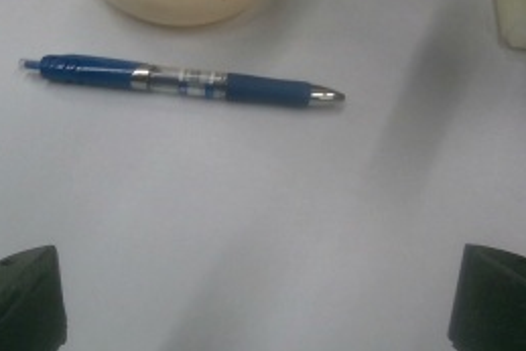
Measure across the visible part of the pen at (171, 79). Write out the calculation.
True span ≈ 15.0 cm
Endpoints: (21, 63), (344, 98)
Apparent span = sqrt((344 - 21)^2 + (98 - 63)^2) = 325 px
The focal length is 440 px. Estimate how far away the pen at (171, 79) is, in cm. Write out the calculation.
Depth = focal length * true span / apparent span = 440 * 15.0 / 325 = 20.3 cm
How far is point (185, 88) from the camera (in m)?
0.201
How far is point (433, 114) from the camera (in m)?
0.207
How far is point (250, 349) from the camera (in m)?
0.161
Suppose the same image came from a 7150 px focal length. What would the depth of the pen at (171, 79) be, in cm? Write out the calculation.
Depth = focal length * true span / apparent span = 7150 * 15.0 / 325 = 330.0 cm
